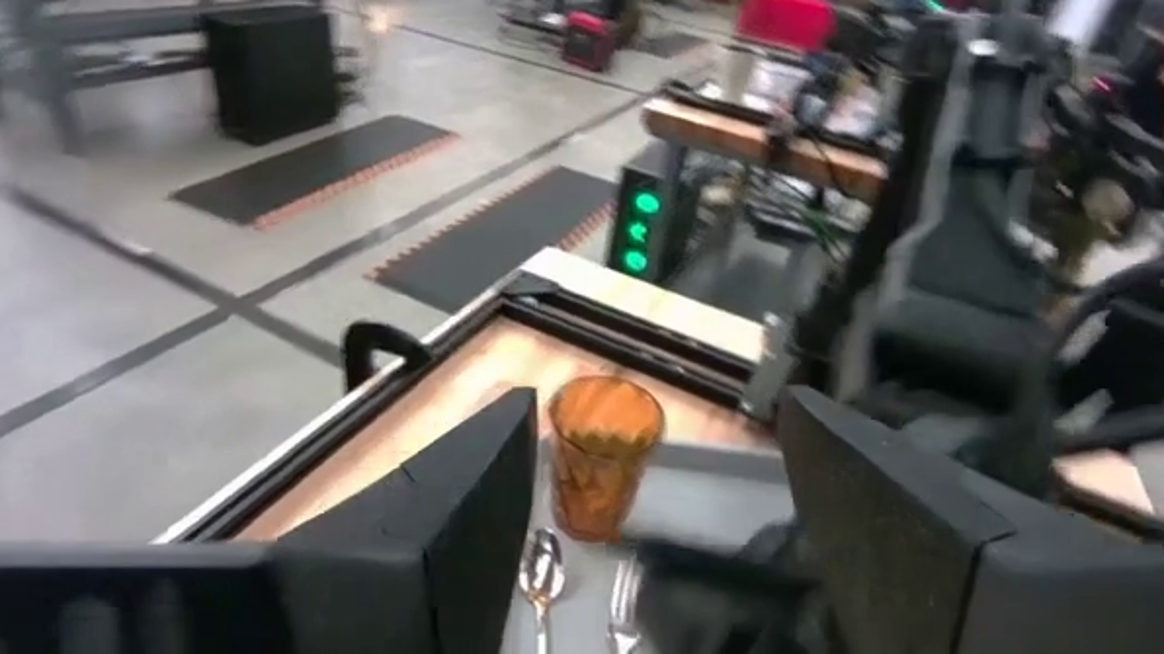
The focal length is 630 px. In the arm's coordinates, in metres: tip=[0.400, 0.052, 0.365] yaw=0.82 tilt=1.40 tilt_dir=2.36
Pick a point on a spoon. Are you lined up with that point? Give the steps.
Spoon: pixel (541, 578)
Going straight down, the gripper lands: below the image
Gap right in the image ≈ -0.005 m
Gap up in the image ≈ 0.232 m
Image right, in the arm's axes = (cos(yaw), sin(yaw)) = (cos(0.82), sin(0.82)) = (0.682, 0.731)
Image up, in the arm's axes = (-sin(yaw), cos(yaw)) = (-0.731, 0.682)
Move = gap right * image right + gap up * image up = -0.005 * (0.682, 0.731) + 0.232 * (-0.731, 0.682) = (-0.173, 0.155) m
Target = tip + move = (0.400, 0.052) + (-0.173, 0.155) = (0.227, 0.207) m
Length of the move = sqrt((-0.173)^2 + 0.155^2) = 0.232 m
Lined up (within 0.02 m)? 0.232 >= 0.02, so no
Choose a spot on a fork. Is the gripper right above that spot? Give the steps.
Fork: pixel (620, 617)
Going straight down, the gripper lands: below the image
Gap right in the image ≈ 0.056 m
Gap up in the image ≈ 0.210 m
Image right, in the arm's axes = (cos(yaw), sin(yaw)) = (cos(0.82), sin(0.82)) = (0.682, 0.731)
Image up, in the arm's axes = (-sin(yaw), cos(yaw)) = (-0.731, 0.682)
Move = gap right * image right + gap up * image up = 0.056 * (0.682, 0.731) + 0.210 * (-0.731, 0.682) = (-0.115, 0.184) m
Target = tip + move = (0.400, 0.052) + (-0.115, 0.184) = (0.285, 0.236) m
Length of the move = sqrt((-0.115)^2 + 0.184^2) = 0.217 m
Lined up (within 0.02 m)? 0.217 >= 0.02, so no
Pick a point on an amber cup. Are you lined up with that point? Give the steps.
Amber cup: pixel (608, 418)
Going straight down, the gripper lands: below the image
Gap right in the image ≈ 0.029 m
Gap up in the image ≈ 0.299 m
Image right, in the arm's axes = (cos(yaw), sin(yaw)) = (cos(0.82), sin(0.82)) = (0.682, 0.731)
Image up, in the arm's axes = (-sin(yaw), cos(yaw)) = (-0.731, 0.682)
Move = gap right * image right + gap up * image up = 0.029 * (0.682, 0.731) + 0.299 * (-0.731, 0.682) = (-0.199, 0.225) m
Target = tip + move = (0.400, 0.052) + (-0.199, 0.225) = (0.201, 0.277) m
Length of the move = sqrt((-0.199)^2 + 0.225^2) = 0.300 m
Lined up (within 0.02 m)? 0.300 >= 0.02, so no
